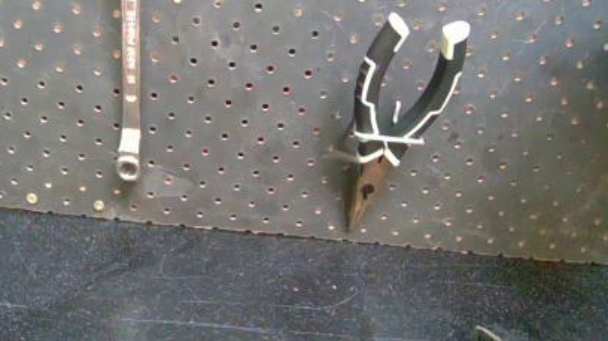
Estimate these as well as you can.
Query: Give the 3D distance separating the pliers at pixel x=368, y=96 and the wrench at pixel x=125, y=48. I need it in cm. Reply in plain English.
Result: The direct distance between the pliers at pixel x=368, y=96 and the wrench at pixel x=125, y=48 works out to 15.6 cm.
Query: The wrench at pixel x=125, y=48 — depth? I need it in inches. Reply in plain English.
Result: The estimated depth of the wrench at pixel x=125, y=48 from the camera is 11.6 in.
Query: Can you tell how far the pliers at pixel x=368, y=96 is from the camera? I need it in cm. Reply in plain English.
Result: Along the camera's viewing axis, the pliers at pixel x=368, y=96 is 31.4 cm out.
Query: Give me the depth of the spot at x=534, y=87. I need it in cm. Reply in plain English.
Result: Along the camera's viewing axis, the spot at x=534, y=87 is 35.7 cm out.
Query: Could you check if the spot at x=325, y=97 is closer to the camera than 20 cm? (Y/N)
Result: N.
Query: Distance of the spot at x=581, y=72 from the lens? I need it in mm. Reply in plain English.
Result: Relative to the camera, the spot at x=581, y=72 sits at a depth of 357 mm.
